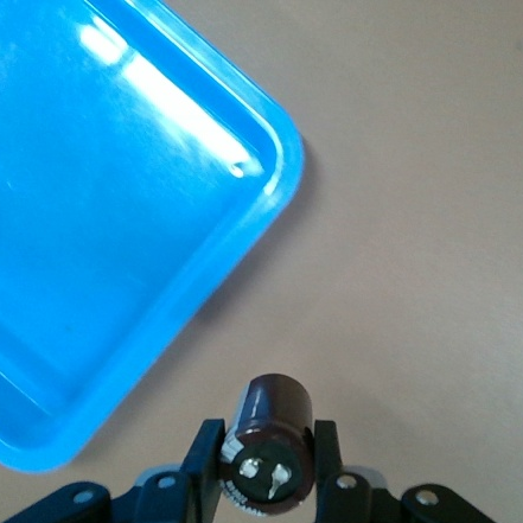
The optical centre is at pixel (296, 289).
Measured from the camera, what are the coordinates of the capacitor along x right, y down, z forward? Please use cm. -0.9, 4.7, 13.6
